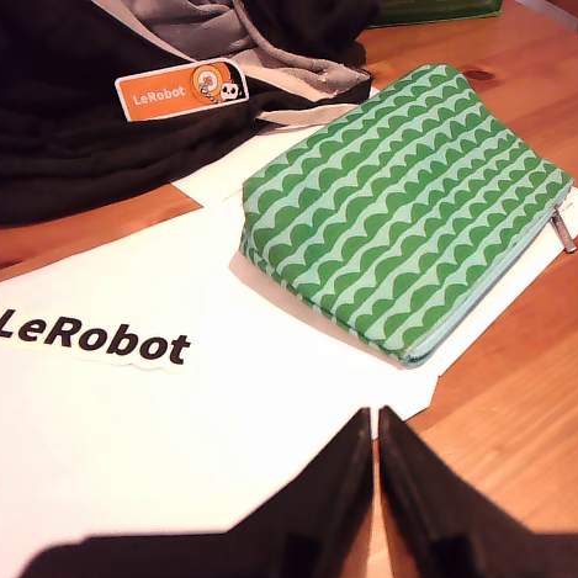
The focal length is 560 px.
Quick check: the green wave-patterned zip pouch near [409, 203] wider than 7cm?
Yes
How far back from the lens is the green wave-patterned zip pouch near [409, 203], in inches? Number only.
13.4
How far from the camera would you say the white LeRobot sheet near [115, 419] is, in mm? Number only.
285
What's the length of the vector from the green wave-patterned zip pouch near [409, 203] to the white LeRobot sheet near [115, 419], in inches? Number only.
8.0
